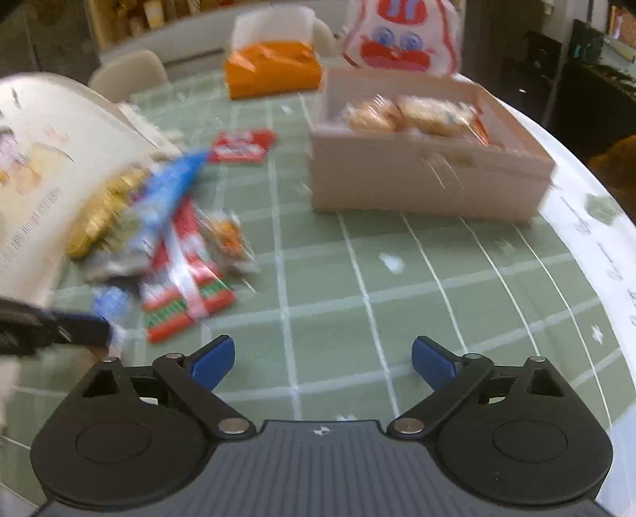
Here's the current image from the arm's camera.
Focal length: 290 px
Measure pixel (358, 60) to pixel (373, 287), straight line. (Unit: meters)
0.453 m
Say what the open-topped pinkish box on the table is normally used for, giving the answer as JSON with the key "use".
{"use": "holding and storing items"}
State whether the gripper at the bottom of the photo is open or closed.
The gripper is open.
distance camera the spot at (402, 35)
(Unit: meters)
0.368 m
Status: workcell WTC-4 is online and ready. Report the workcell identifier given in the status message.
The workcell identifier is WTC-4.
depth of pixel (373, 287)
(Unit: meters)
0.186 m
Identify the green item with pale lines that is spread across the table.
It is a checked tablecloth.
